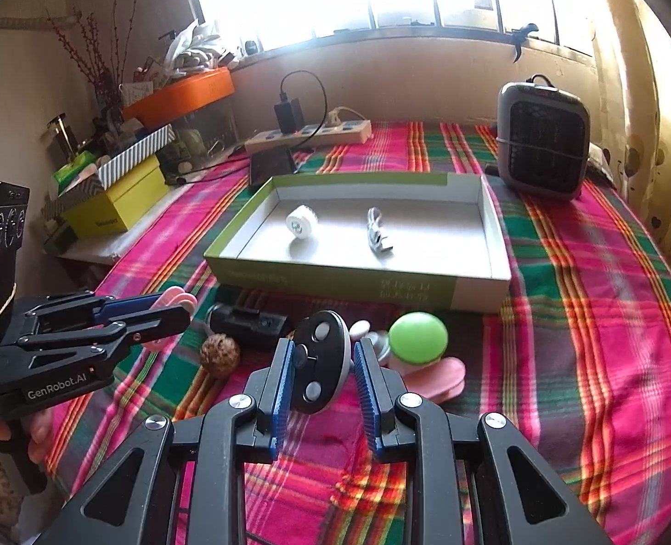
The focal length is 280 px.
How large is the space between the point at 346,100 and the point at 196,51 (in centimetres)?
35.8

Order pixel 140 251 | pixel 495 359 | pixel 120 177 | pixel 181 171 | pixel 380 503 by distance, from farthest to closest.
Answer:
pixel 181 171 → pixel 120 177 → pixel 140 251 → pixel 495 359 → pixel 380 503

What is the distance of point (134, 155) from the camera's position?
373 millimetres

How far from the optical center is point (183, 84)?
16.52 inches

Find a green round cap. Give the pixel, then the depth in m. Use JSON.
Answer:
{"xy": [418, 338], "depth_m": 0.146}

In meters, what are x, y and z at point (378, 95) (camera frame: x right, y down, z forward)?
(0.099, -0.388, 0.528)

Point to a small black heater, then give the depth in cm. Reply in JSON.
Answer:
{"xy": [542, 140], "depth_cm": 22.1}

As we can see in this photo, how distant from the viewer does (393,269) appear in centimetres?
17.6

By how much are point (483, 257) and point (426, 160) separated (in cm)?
21.4

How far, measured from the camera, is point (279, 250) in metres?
0.27

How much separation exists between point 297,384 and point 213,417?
0.159 ft

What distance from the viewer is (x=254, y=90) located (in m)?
0.58

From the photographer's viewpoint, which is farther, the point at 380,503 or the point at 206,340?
the point at 206,340

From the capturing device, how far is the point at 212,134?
573mm

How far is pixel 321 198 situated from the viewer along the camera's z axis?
322 mm

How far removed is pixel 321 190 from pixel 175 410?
267 millimetres

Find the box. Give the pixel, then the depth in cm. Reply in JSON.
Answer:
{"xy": [500, 262], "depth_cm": 17.5}

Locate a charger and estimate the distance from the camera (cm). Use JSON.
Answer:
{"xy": [288, 116], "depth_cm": 47.9}

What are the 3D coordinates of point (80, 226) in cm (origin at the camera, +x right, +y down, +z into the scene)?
(-57.6, -10.9, 43.9)

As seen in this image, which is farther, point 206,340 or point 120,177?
point 120,177

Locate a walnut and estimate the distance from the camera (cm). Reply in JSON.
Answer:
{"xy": [219, 355], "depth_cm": 17.0}

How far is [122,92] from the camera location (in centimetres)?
43.6
